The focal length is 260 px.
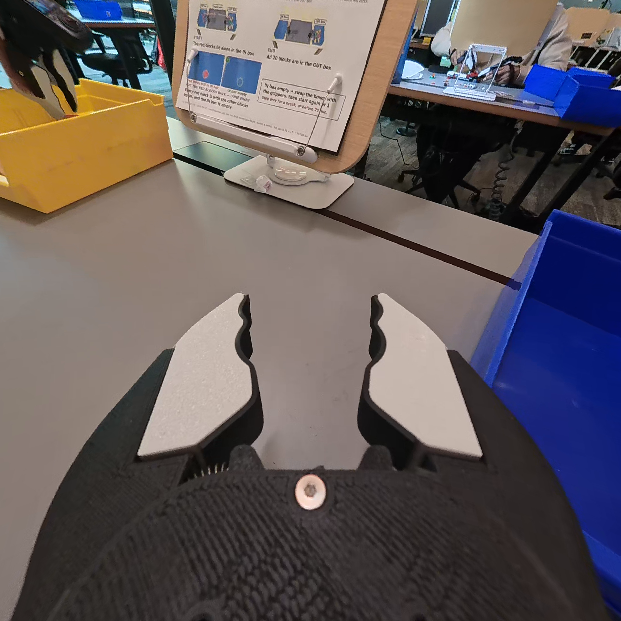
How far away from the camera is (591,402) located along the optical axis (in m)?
0.248

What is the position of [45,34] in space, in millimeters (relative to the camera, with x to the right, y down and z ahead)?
(-410, -426, 403)

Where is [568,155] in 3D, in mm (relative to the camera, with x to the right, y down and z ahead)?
(2803, -1682, 2832)

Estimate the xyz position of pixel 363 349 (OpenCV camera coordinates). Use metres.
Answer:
(0.055, 0.041, 0.272)

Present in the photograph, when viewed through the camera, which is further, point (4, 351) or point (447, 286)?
point (447, 286)

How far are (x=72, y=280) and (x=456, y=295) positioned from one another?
1.537ft

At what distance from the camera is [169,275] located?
1.059ft

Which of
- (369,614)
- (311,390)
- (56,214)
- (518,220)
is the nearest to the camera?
(369,614)

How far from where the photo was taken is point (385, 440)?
70 mm

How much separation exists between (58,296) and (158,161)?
0.363 metres

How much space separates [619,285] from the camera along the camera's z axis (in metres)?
0.281

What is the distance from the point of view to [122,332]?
0.871ft

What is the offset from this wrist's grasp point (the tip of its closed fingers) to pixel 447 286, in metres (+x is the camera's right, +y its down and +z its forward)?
(0.182, -0.024, 0.201)

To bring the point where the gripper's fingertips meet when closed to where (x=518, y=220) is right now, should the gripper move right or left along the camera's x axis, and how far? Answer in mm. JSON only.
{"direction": "right", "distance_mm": 1335}

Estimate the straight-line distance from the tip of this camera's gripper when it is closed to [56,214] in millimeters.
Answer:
470

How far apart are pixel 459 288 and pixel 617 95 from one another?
1264 mm

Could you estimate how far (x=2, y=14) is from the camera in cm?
35.4

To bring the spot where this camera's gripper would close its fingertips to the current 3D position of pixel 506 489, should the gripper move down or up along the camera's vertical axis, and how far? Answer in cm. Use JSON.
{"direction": "down", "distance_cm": 4.4}

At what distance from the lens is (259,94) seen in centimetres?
35.9

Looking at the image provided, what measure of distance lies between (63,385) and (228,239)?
0.246 metres

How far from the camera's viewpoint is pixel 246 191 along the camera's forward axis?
1.568 ft

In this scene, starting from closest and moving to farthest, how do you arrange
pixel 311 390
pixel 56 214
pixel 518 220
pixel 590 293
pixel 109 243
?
pixel 311 390
pixel 590 293
pixel 109 243
pixel 56 214
pixel 518 220

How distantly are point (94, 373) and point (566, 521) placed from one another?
0.306 meters

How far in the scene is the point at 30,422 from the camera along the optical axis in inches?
8.09

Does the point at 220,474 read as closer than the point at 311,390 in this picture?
Yes

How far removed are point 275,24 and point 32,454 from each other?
51.4 cm

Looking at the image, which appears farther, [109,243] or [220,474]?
[109,243]
